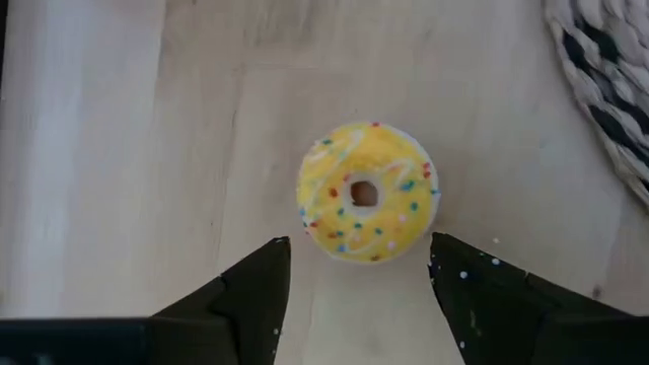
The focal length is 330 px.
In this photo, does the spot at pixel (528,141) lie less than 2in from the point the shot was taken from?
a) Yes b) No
b
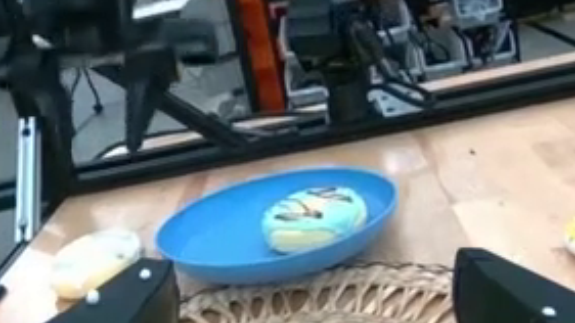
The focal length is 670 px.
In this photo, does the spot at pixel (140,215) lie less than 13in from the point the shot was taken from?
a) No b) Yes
a
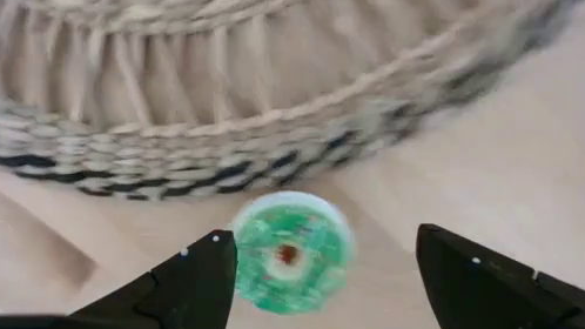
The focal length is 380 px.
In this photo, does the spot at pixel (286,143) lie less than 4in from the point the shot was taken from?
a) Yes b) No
b
